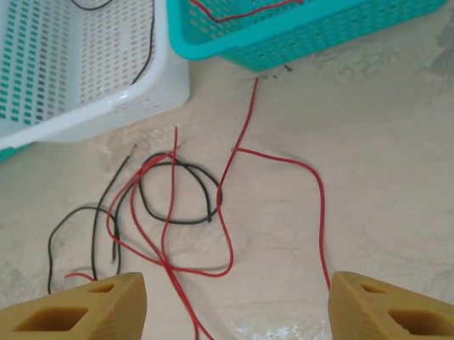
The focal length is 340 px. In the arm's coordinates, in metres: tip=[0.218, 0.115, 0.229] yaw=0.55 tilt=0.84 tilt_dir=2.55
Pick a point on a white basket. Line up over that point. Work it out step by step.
White basket: at (77, 123)
Going straight down, the gripper lands at: (348, 271)
Error right in the image ≈ -0.226 m
Error up in the image ≈ 0.135 m
Image right, in the arm's axes = (cos(yaw), sin(yaw)) = (cos(0.55), sin(0.55)) = (0.853, 0.523)
Image up, in the arm's axes = (-sin(yaw), cos(yaw)) = (-0.523, 0.853)
Move = error right × image right + error up × image up = -0.226 × (0.853, 0.523) + 0.135 × (-0.523, 0.853) = (-0.263, -0.003) m
New position = tip + move = (0.218, 0.115) + (-0.263, -0.003) = (-0.045, 0.112) m
Length of the move = √((-0.263)² + (-0.003)²) = 0.263 m
Already lined up (within 0.02 m)? 0.263 ≥ 0.02, so no
